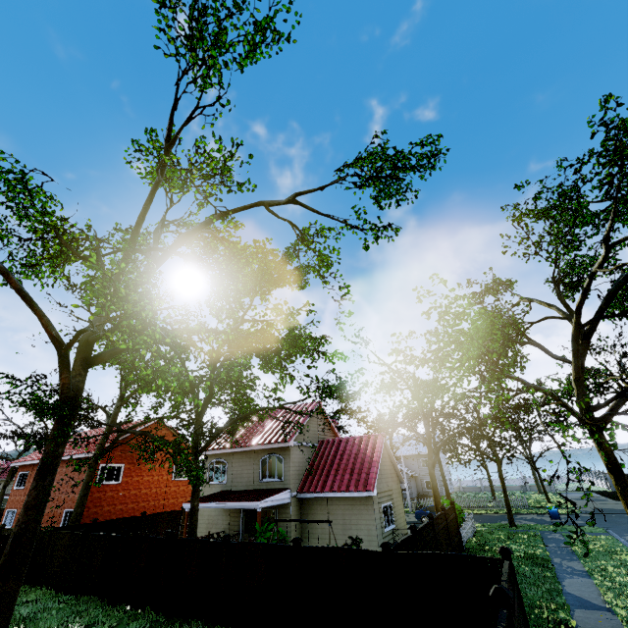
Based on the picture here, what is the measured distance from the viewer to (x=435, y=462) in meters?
21.8

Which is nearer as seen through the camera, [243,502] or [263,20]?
[263,20]

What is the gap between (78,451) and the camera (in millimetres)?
25562

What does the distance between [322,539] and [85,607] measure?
1165cm

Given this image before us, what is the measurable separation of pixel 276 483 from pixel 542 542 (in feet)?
55.5

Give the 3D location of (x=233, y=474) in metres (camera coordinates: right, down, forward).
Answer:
(-5.79, 11.48, 22.47)

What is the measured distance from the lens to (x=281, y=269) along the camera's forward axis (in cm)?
1156

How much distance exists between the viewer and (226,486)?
73.5 ft

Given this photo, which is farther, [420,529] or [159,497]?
[159,497]

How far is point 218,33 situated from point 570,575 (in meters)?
27.2

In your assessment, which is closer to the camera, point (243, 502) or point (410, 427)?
point (243, 502)

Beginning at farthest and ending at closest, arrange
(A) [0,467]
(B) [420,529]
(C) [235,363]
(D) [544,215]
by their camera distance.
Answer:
(A) [0,467], (D) [544,215], (B) [420,529], (C) [235,363]

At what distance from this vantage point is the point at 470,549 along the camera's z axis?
17922 mm

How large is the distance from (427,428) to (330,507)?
346 inches

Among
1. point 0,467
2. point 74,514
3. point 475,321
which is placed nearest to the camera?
point 475,321

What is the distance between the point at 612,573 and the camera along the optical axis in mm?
13562

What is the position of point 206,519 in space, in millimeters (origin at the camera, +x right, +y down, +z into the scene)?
(-7592, 14526, 22188)

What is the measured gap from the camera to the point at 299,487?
20469 mm

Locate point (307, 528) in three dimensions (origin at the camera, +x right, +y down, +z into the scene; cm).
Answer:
(-40, 1337, 1958)

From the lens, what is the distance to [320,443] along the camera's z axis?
78.9 ft

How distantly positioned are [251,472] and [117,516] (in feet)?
43.2

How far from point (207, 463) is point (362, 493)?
12.4 metres

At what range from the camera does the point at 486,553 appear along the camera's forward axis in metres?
16.8
